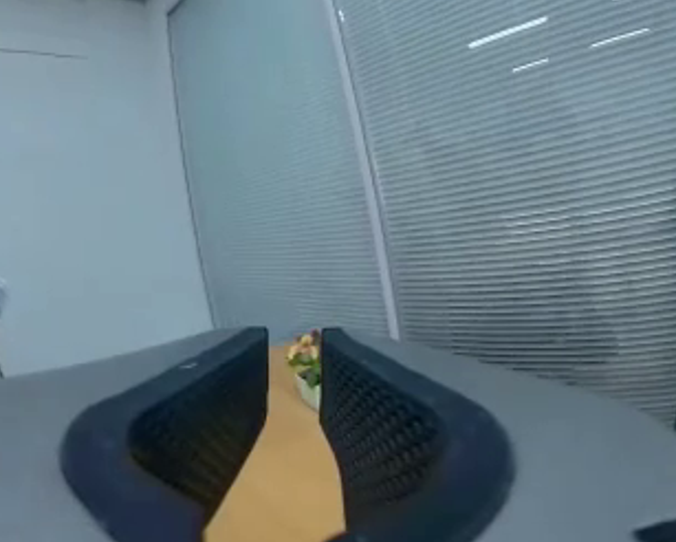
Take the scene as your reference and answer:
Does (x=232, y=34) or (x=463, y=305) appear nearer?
(x=463, y=305)

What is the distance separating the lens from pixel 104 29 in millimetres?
1353

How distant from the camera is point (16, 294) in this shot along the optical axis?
1.183 metres

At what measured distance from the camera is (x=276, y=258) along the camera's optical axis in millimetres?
1413

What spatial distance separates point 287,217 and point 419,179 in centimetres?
56.9

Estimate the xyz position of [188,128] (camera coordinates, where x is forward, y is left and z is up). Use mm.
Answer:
(1565, 817, 742)

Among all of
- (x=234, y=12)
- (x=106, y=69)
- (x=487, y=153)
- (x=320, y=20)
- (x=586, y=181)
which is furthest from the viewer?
(x=106, y=69)

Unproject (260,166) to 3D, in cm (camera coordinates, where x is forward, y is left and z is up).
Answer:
(132.1, 32.5, 43.2)

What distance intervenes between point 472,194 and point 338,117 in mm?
514

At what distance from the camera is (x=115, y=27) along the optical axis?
140.1 centimetres

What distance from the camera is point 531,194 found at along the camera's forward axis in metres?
0.813

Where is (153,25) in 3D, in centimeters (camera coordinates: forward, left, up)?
(152.0, 119.0, 151.6)

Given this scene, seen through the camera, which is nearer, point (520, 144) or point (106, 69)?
point (520, 144)

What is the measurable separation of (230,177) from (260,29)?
0.693 m

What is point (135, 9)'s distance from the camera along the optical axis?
1.476m

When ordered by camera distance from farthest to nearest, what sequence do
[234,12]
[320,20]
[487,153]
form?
[234,12] > [320,20] > [487,153]

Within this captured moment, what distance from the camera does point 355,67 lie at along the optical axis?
953 millimetres

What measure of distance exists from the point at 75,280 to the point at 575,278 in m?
1.981

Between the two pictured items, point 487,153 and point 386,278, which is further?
point 386,278

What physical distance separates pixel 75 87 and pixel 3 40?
0.508m

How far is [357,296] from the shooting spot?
1.223 m

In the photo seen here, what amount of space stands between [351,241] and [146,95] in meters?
1.561

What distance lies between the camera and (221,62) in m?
1.291
